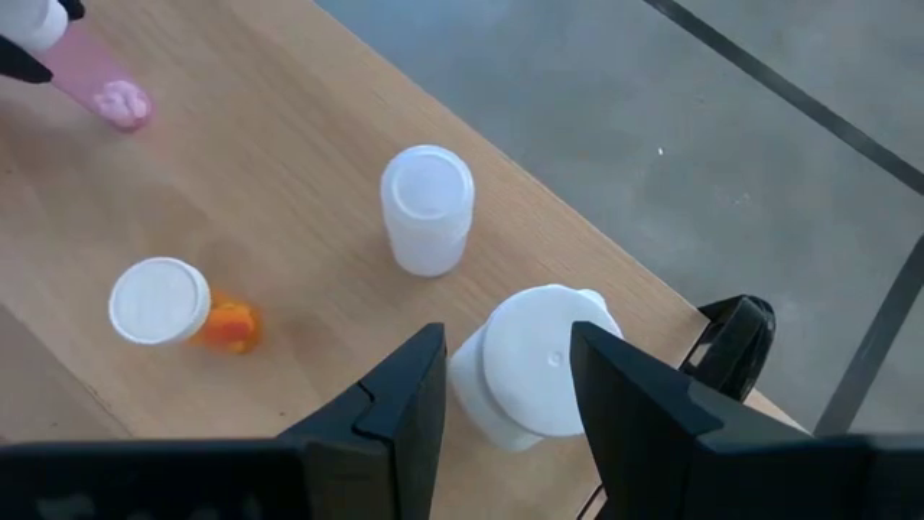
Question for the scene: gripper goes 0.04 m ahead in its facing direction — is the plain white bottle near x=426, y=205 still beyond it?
Yes
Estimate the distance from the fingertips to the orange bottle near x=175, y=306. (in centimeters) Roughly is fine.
10 cm
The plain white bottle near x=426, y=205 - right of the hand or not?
No
